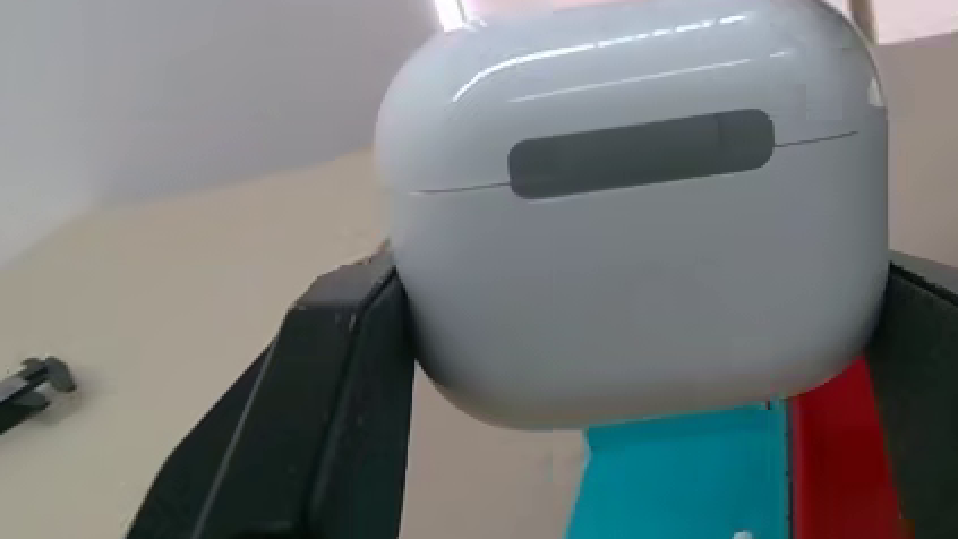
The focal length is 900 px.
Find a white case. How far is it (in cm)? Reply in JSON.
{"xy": [605, 268], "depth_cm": 8.7}
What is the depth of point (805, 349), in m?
0.090
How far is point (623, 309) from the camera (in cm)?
8.9
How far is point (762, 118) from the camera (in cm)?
8.2
